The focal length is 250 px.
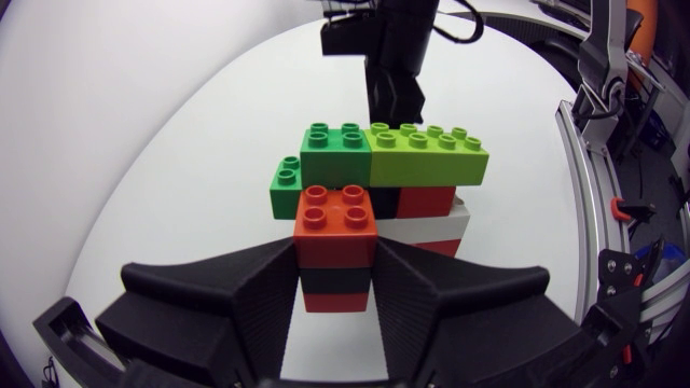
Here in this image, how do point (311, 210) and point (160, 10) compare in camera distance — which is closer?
point (311, 210)

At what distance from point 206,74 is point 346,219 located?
2.471 ft

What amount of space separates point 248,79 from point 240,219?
405 mm

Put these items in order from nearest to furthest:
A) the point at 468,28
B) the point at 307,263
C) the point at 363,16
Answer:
1. the point at 307,263
2. the point at 363,16
3. the point at 468,28

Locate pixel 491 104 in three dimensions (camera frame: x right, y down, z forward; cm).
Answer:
(26.6, -12.1, 34.0)

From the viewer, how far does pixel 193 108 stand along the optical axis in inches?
21.49

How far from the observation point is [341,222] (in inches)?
3.88

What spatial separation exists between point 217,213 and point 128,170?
0.385 m

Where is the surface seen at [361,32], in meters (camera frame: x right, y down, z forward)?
(0.025, -0.125, 0.189)

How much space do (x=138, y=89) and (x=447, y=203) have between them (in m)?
0.691

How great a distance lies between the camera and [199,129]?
467 mm

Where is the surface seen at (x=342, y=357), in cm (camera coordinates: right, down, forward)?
(0.8, 16.9, 18.2)

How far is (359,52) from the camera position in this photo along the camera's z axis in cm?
20.1

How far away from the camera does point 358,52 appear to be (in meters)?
0.201

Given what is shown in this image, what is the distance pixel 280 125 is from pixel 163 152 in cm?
30.1

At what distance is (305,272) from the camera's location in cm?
10.0

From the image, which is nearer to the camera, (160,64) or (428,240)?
(428,240)

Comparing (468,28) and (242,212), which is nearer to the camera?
(242,212)

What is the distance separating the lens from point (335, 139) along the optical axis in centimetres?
12.2

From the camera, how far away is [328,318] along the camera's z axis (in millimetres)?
209

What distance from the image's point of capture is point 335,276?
0.102 meters

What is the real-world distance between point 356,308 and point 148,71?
2.276 feet

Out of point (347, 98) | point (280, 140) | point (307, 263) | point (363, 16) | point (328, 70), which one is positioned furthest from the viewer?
point (328, 70)
